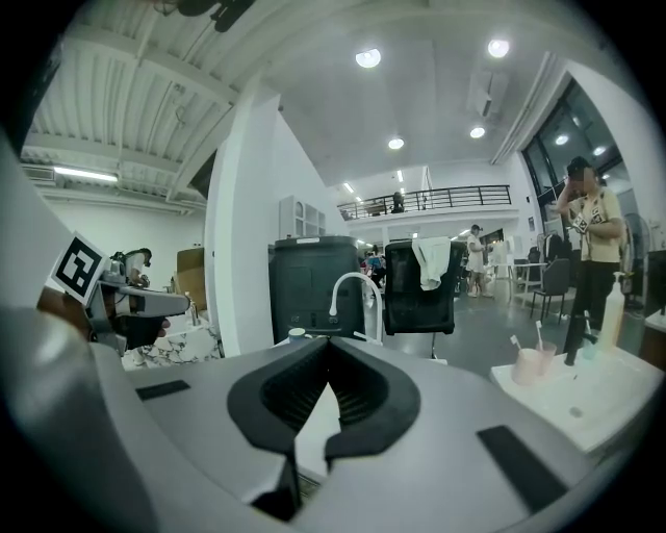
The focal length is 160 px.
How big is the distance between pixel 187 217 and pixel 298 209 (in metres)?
3.314

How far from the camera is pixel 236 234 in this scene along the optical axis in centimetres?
72.3

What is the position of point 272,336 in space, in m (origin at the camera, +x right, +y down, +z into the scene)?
(-0.367, 0.466, 0.890)

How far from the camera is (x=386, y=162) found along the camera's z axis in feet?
17.185

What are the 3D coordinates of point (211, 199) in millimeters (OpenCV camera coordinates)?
(-1302, -685, 1404)

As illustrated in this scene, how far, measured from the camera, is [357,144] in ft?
14.902

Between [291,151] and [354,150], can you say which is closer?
[291,151]

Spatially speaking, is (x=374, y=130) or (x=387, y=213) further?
(x=387, y=213)

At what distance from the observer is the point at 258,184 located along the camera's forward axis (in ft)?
2.750

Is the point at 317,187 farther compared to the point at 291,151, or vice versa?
the point at 317,187

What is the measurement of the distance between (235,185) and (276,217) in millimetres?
1549

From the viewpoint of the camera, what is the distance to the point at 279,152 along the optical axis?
225.6cm

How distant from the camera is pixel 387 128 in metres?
3.825

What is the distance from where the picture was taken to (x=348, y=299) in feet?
2.888

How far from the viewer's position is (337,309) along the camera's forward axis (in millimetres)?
877

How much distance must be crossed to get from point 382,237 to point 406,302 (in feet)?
16.912

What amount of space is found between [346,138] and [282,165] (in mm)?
3357
